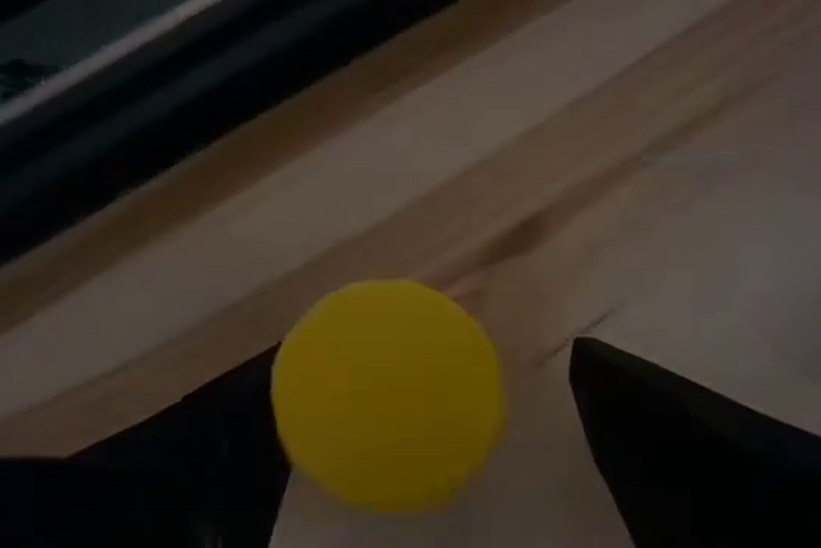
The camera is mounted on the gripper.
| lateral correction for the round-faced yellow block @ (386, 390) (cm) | left by 1.2 |
